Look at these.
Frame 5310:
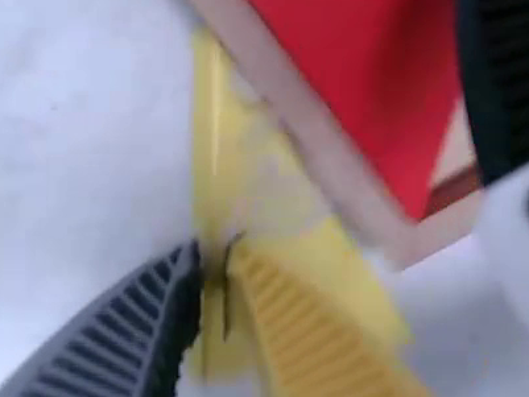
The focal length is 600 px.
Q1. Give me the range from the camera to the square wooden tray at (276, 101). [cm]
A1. 12.4 cm

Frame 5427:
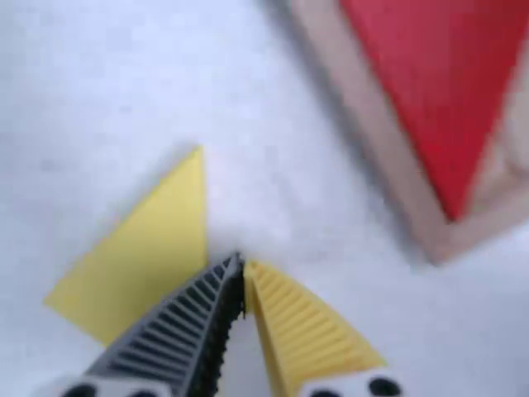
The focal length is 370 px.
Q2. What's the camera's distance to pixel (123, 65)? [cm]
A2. 10.4 cm

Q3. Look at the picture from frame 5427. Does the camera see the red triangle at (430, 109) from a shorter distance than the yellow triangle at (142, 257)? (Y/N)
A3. Y

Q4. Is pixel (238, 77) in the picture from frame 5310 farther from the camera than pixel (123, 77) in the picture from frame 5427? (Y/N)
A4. Y

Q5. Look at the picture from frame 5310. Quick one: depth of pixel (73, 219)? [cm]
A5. 13.7 cm

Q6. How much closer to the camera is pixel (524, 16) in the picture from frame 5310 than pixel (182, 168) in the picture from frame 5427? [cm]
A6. 3.0 cm

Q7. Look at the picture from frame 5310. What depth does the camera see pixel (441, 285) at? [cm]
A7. 15.0 cm

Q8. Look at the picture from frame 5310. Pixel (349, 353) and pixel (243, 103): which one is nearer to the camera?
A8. pixel (349, 353)

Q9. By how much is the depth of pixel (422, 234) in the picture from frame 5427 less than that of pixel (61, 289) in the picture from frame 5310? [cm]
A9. 3.7 cm

